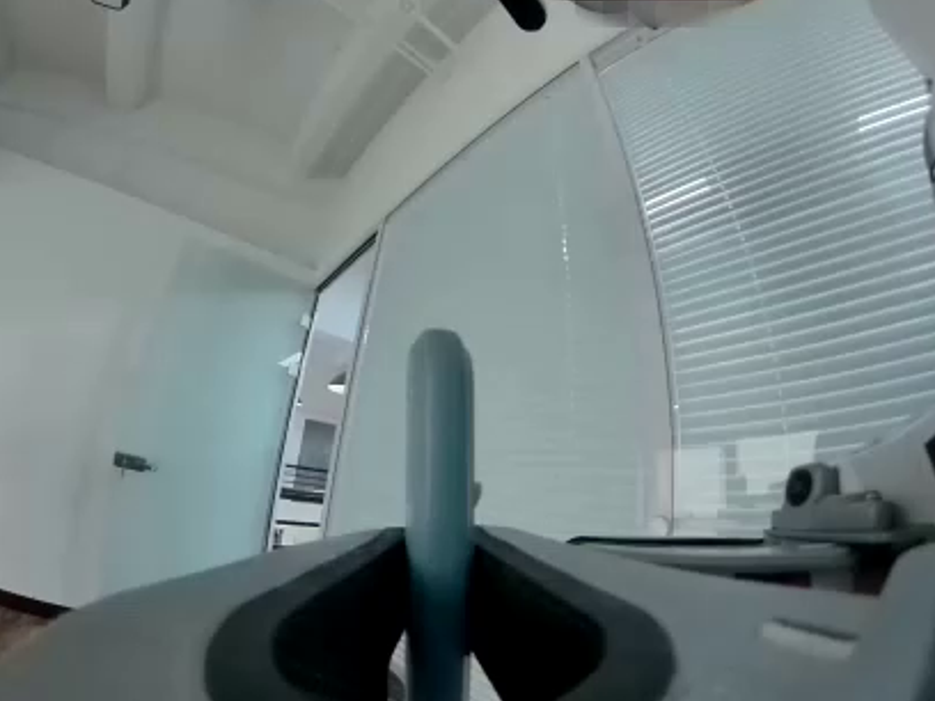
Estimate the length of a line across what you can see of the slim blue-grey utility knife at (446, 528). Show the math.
Physical size ≈ 2.1 cm
Opposite edges: (404, 528), (473, 528)
Size in pixels = 473 - 404 = 69 px
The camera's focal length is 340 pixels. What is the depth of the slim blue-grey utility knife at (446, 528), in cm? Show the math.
Distance = focal length * physical size / size in pixels = 340 * 2.1 / 69 = 10.3 cm
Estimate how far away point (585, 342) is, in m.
0.64
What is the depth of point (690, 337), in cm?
48.4
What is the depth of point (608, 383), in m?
0.58
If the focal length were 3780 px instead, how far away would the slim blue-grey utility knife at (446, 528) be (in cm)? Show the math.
Distance = focal length * physical size / size in pixels = 3780 * 2.1 / 69 = 115.0 cm
